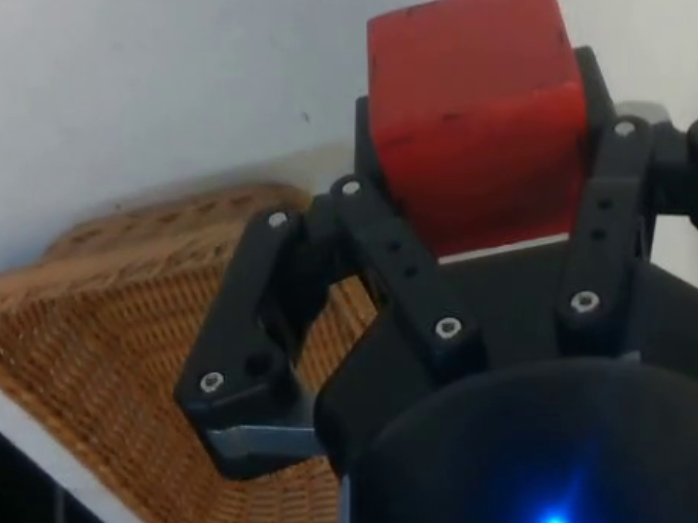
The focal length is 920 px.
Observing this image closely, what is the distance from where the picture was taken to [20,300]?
0.423 m

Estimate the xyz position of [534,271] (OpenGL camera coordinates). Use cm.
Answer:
(3.0, -0.2, -15.1)

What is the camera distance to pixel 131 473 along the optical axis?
55.5 centimetres

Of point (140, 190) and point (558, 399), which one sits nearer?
point (558, 399)

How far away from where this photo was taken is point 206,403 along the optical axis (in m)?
0.151

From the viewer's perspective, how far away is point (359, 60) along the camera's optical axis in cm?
39.7

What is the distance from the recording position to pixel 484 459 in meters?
0.110

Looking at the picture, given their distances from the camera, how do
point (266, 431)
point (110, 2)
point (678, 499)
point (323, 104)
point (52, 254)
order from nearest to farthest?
point (678, 499) < point (266, 431) < point (110, 2) < point (323, 104) < point (52, 254)

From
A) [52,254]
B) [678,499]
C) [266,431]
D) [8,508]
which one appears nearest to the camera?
[678,499]

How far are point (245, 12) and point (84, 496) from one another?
0.441m

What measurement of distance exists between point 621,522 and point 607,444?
1.0 cm

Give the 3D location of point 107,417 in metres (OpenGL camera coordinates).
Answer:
(-0.137, -0.088, -0.533)

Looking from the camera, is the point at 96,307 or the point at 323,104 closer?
the point at 323,104

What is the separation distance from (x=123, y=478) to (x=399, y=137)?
0.417m

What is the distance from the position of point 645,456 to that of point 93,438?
461mm

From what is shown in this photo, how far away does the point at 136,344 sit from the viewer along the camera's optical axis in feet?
1.753

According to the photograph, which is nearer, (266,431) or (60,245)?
(266,431)

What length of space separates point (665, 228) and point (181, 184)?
0.243 m

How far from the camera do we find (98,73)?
0.407 metres

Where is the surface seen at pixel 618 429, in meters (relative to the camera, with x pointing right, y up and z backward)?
(0.032, -0.020, -0.109)

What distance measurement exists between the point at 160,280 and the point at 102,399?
8.5cm

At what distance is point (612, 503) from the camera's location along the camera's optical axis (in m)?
0.101

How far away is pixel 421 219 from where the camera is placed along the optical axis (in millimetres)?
205
